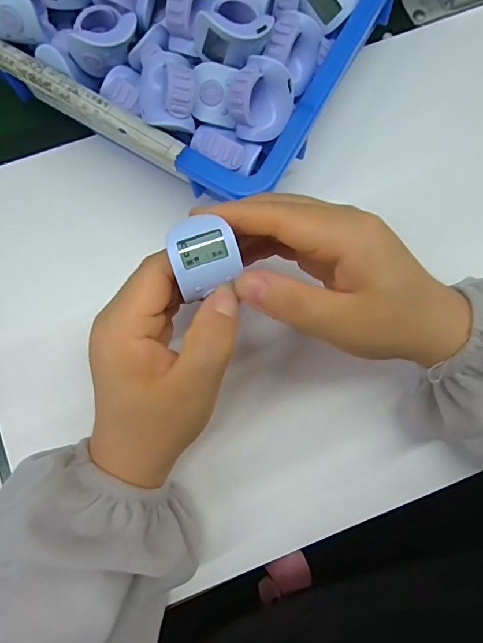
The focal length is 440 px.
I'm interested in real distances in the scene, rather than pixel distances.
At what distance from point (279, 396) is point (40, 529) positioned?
157 mm

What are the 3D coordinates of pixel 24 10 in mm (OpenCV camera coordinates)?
(-121, -173, 243)

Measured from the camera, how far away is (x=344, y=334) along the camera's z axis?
7.82 inches

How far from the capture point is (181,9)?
0.233 meters

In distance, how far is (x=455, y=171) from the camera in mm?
417

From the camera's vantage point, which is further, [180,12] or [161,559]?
[180,12]

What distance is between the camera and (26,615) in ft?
0.658

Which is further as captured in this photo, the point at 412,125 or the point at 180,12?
the point at 412,125

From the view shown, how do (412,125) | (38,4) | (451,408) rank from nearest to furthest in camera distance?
(451,408) < (38,4) < (412,125)

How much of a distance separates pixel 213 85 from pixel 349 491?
0.258 m

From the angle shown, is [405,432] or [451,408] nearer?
[451,408]

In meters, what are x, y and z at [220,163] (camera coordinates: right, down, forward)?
(-0.012, -0.089, 0.245)

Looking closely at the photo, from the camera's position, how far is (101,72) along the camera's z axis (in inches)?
10.45

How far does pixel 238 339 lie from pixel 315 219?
0.117 m

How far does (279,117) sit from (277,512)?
0.237m

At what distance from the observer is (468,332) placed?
21.4 cm

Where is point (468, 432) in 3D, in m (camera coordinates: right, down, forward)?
(0.117, 0.057, 0.225)

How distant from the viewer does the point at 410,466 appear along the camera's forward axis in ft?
0.890

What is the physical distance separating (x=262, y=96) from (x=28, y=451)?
25.9cm

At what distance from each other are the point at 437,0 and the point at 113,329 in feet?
1.190

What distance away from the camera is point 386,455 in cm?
27.7

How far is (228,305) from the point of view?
198 millimetres

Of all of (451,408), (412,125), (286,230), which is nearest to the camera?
(286,230)
